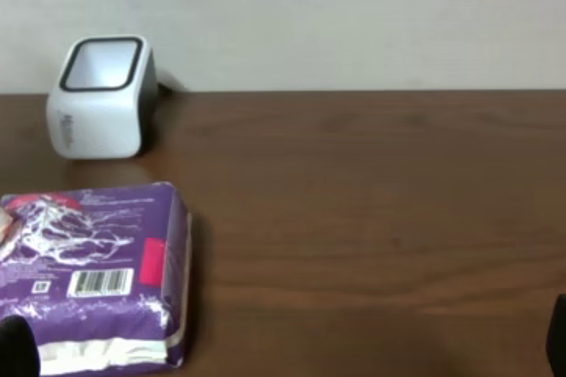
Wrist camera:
Which way should the purple pack slide to get farther from the centre of the photo, right or left?
Answer:
left
If the robot turned its wrist camera as little as possible so that the purple pack just slipped out of view, would it turn right or left?
Answer:
right
